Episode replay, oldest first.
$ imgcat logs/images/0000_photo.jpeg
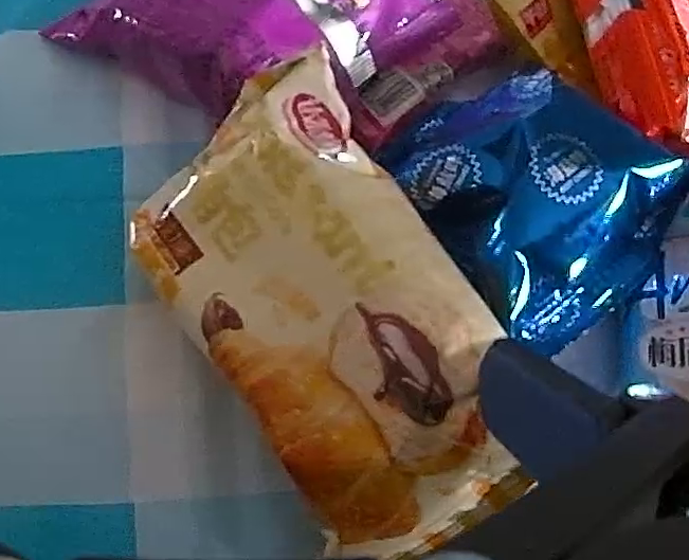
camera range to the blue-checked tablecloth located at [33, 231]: 22.3 cm
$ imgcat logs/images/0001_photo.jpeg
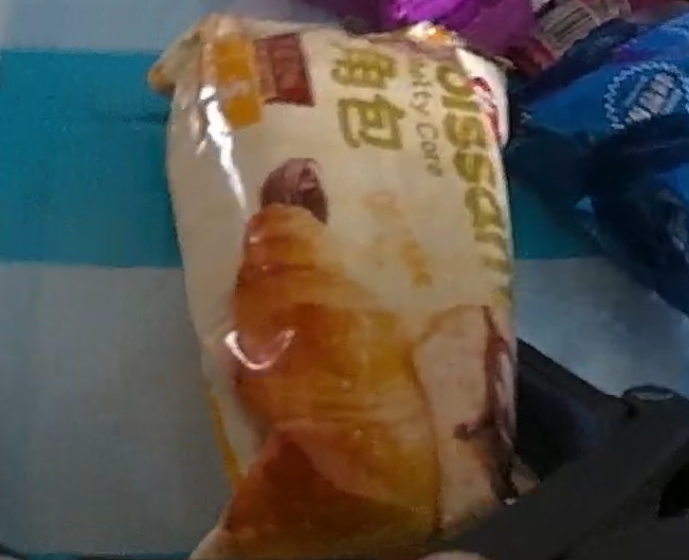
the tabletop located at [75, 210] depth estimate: 15.5 cm
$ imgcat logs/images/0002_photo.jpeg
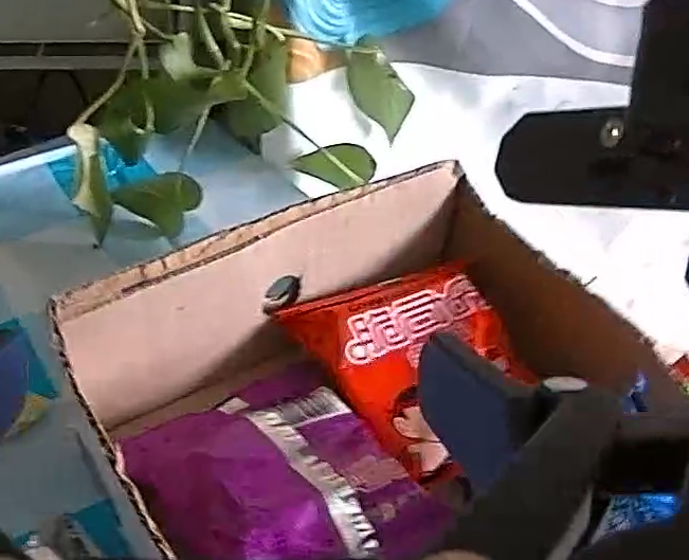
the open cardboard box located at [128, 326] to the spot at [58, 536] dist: 8.1 cm
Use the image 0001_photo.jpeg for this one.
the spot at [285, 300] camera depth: 10.7 cm
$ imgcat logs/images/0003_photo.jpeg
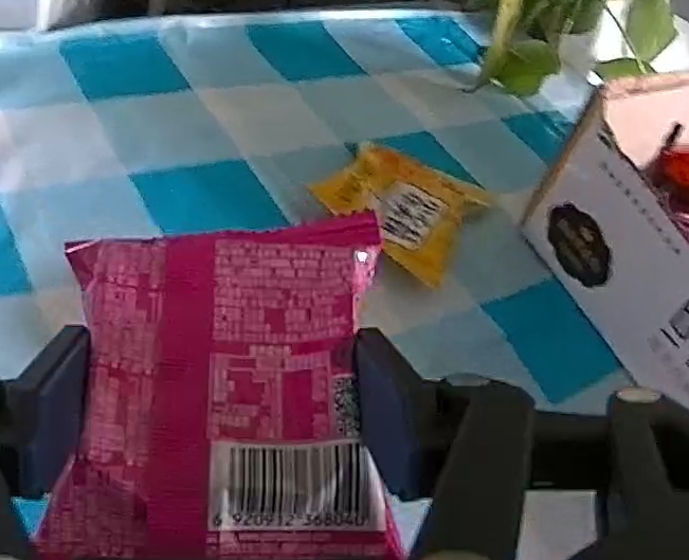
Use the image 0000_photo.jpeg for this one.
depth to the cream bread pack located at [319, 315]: 17.3 cm
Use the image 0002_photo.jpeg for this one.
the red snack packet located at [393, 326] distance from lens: 31.9 cm
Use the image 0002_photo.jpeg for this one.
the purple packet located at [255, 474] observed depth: 25.7 cm
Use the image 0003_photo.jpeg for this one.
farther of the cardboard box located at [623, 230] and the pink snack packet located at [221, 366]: The cardboard box
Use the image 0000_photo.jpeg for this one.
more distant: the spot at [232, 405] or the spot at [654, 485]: The spot at [232, 405]
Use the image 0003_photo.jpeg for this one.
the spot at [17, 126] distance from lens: 32.5 cm
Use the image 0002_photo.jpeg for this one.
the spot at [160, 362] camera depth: 29.5 cm
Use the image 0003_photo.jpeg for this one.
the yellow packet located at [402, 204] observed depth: 34.3 cm
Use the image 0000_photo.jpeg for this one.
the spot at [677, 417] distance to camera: 9.4 cm
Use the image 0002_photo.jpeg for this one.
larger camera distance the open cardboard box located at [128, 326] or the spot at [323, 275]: The spot at [323, 275]
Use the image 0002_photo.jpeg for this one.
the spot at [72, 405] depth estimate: 25.4 cm
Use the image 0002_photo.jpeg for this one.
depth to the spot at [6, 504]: 28.3 cm
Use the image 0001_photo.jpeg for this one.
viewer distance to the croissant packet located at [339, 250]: 11.2 cm
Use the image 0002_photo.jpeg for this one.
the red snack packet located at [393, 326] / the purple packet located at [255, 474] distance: 9.1 cm
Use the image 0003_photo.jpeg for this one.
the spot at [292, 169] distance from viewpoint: 36.3 cm
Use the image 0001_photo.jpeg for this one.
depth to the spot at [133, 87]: 16.9 cm
